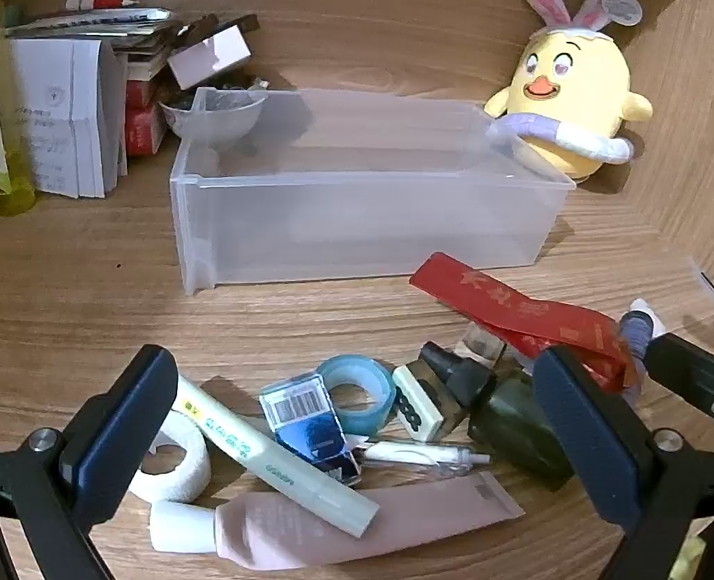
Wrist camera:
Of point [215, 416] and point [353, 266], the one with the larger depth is point [353, 266].
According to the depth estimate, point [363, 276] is 278 mm from the camera.
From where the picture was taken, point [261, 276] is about 256 mm away.
